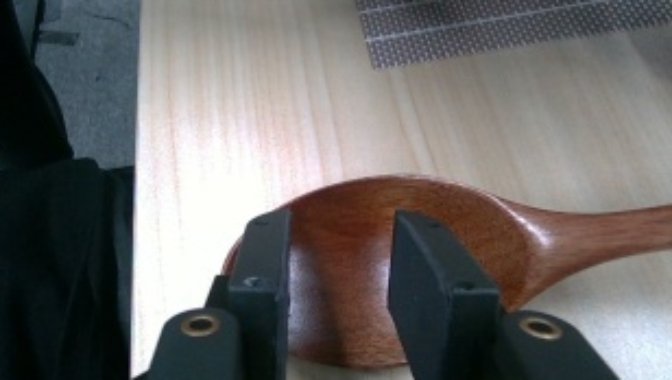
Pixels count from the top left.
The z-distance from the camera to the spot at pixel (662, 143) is 13.6 centimeters.
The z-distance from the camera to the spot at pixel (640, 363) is 10.9 centimeters.
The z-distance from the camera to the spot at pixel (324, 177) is 13.4 centimeters.
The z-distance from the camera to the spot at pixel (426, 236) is 8.4 centimeters.
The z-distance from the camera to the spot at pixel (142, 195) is 13.4 centimeters.
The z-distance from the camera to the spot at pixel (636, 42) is 15.3 centimeters.
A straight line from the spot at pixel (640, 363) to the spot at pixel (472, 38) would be 10.2 centimeters long.
